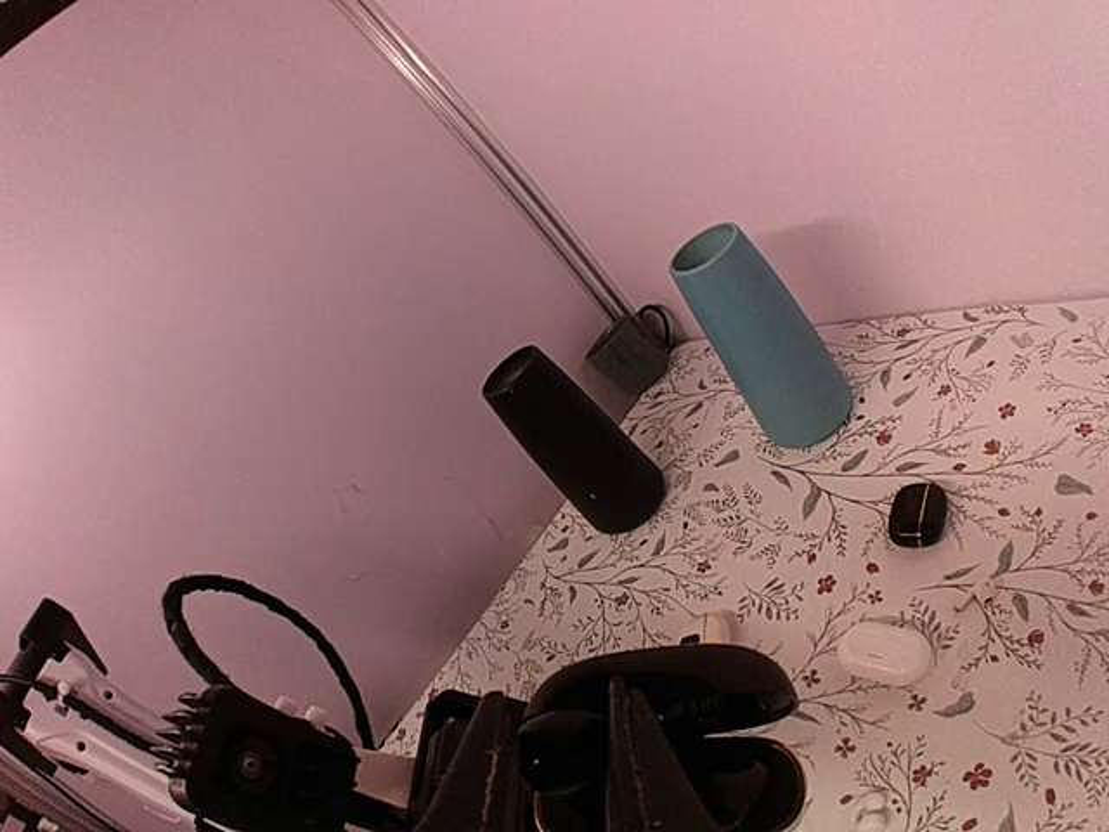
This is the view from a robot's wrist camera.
### If the arm's fingers were set just wide enough for the teal vase, would they be too narrow for the small squarer black case located at (x=919, y=515)? Format: JSON
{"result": "no"}

### A snug case is made for the small squarer black case located at (x=919, y=515) and another for the teal vase. Which case should the gripper reach for to store the teal vase, the bigger box or the smaller box? Format: JSON
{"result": "the bigger box"}

### After a 180-degree roll of the camera about its lens axis, is the teal vase pictured to the right or left of the black cylinder located at (x=602, y=472)? Format: JSON
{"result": "left"}

### If a person has spotted the black cylinder located at (x=602, y=472), is looking leftward in the picture the right advice for finding the teal vase? Format: JSON
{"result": "no"}

